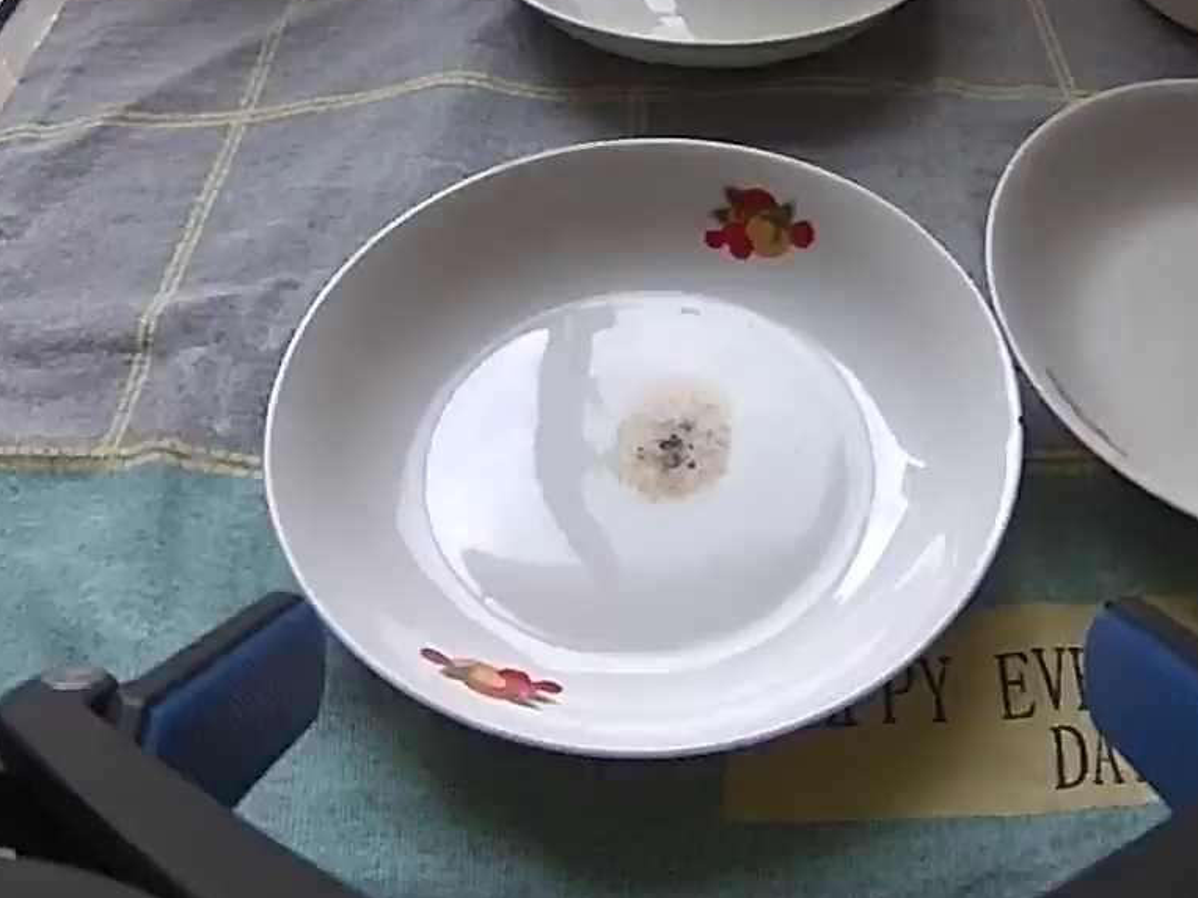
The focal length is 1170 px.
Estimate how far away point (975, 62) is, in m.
0.417
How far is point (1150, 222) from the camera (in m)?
0.348
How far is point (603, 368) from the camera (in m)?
0.316
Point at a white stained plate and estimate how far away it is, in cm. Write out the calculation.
Pixel: (644, 446)
Edges: (266, 448), (1019, 448)
Size in pixels = 1019 - 266 = 753 px
Physical size ≈ 18.0 cm
Depth = focal length × physical size / size in pixels = 1170 × 18.0 / 753 = 28.0 cm
